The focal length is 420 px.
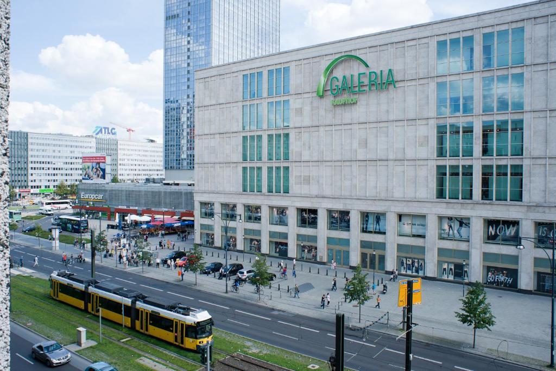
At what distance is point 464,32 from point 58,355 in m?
53.7

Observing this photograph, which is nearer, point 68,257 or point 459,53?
point 459,53

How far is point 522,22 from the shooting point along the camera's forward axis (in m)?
48.0

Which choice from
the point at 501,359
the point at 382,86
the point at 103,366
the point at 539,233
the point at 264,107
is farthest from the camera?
the point at 264,107

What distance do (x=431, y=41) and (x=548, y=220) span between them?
1012 inches

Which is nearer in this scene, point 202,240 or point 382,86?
point 382,86

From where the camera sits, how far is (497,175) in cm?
4956

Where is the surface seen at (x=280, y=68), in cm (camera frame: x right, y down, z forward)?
(48, -1886, 6712)

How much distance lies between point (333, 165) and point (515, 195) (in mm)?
23782

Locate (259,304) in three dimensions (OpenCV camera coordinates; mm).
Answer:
(-1901, 12425, 43625)

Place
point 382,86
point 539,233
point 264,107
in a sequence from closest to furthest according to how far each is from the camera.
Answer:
point 539,233 < point 382,86 < point 264,107

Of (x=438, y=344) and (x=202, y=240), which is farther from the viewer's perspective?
(x=202, y=240)

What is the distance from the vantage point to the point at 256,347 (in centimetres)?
3086

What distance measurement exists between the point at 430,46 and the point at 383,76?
271 inches

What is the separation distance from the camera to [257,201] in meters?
69.4

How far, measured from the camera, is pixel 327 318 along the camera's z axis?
3912cm

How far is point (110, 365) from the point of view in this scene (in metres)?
25.4

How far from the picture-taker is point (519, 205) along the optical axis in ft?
157

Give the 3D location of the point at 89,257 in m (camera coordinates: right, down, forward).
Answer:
(-30.67, 11.68, 68.06)

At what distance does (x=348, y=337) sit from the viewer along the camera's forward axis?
34.5 meters

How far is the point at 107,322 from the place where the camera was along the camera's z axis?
36.4 metres

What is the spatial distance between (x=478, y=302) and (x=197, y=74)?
2498 inches

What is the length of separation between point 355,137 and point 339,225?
13.0m
